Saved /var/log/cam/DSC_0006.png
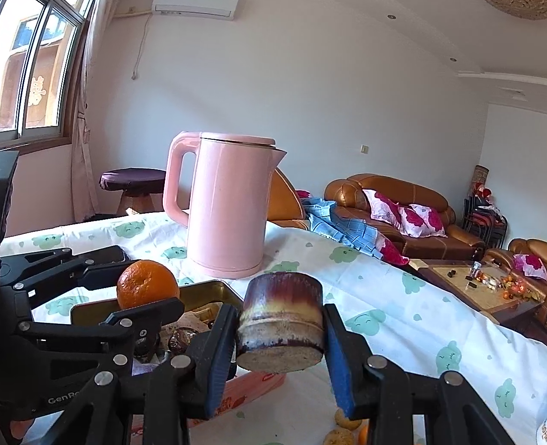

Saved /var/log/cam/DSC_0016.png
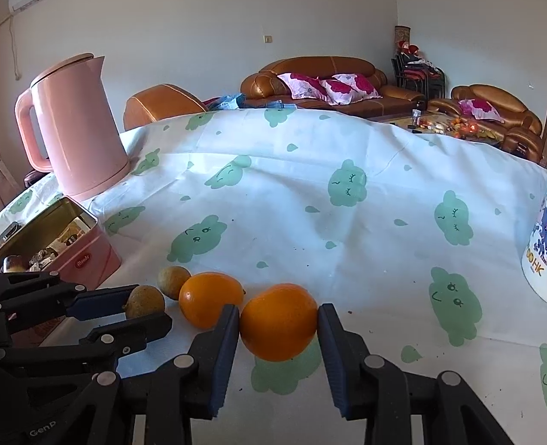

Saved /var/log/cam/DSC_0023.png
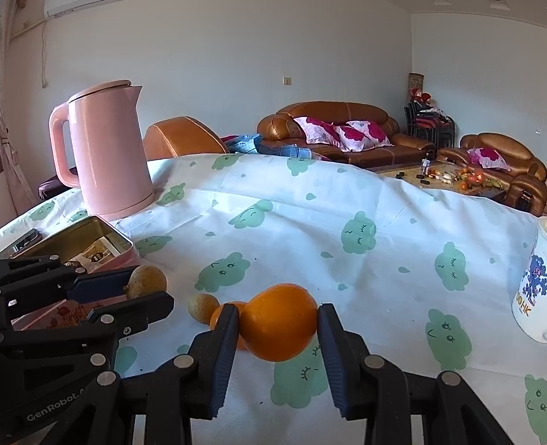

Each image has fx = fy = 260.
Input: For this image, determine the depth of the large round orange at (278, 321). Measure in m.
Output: The depth is 0.11 m.
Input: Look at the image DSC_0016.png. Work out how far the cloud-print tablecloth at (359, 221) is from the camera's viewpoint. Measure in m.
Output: It's roughly 0.23 m from the lens.
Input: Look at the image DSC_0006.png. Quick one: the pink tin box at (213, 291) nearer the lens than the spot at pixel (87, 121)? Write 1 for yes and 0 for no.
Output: 1
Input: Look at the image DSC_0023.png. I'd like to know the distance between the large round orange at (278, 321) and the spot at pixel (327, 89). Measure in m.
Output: I get 3.38 m.
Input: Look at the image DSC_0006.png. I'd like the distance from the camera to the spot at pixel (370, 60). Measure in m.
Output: Around 2.46 m.
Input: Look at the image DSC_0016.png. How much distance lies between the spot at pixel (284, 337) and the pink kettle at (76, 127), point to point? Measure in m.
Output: Straight line: 0.41 m.
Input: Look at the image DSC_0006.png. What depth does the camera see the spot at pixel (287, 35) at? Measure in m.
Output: Roughly 2.17 m.
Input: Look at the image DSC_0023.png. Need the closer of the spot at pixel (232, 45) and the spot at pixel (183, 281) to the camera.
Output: That would be the spot at pixel (183, 281).
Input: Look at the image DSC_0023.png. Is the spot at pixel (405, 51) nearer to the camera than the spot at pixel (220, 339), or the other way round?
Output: The spot at pixel (220, 339) is closest.
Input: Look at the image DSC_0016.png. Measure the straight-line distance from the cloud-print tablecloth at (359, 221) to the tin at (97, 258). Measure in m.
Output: I'd say 0.23 m.
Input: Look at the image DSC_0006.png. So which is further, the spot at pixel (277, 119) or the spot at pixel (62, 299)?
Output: Looks like the spot at pixel (277, 119).
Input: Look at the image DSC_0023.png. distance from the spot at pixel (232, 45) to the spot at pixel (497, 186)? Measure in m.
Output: approx 2.73 m
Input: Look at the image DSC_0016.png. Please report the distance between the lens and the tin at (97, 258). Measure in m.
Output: 0.19 m, roughly.
